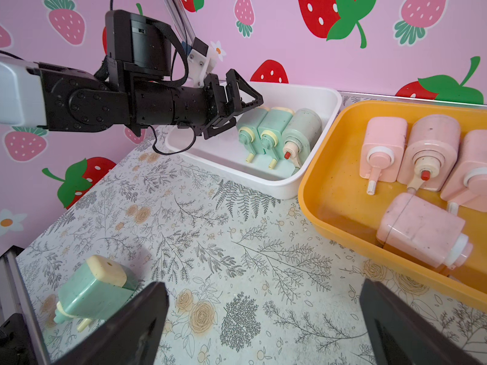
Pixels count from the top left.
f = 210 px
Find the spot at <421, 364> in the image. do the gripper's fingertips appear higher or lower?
higher

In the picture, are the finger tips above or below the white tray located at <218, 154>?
below

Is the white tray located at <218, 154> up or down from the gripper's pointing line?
down

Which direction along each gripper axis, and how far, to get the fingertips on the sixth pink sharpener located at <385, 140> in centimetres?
right: 17.2 cm, up: 0.4 cm and forward: 22.3 cm

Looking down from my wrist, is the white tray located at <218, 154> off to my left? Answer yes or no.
yes

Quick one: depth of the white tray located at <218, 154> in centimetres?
50.6 cm

